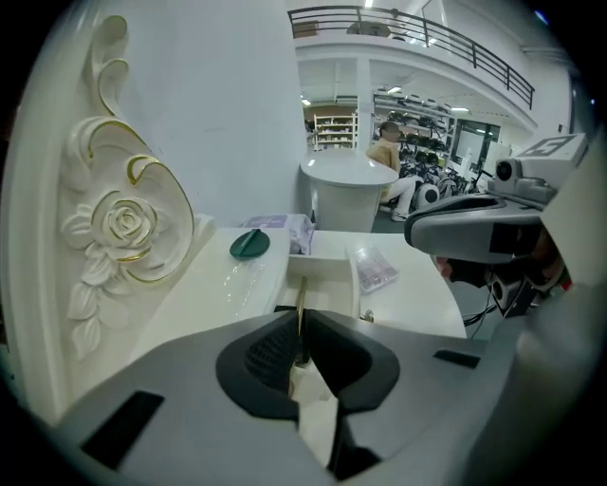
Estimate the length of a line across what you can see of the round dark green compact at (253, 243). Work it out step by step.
Real span ≈ 5.5 cm
Edges: (231, 255), (268, 236)
Span in the image = √((268 - 231)² + (255 - 236)²) = 42 px
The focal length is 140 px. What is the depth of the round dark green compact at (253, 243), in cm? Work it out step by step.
Depth = focal length · real span / span in the image = 140 · 5.5 / 42 = 18.3 cm
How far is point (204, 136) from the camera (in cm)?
20.5
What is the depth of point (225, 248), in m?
0.19
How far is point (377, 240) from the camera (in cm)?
30.7
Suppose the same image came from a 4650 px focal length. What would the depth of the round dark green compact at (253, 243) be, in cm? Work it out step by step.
Depth = focal length · real span / span in the image = 4650 · 5.5 / 42 = 608.9 cm
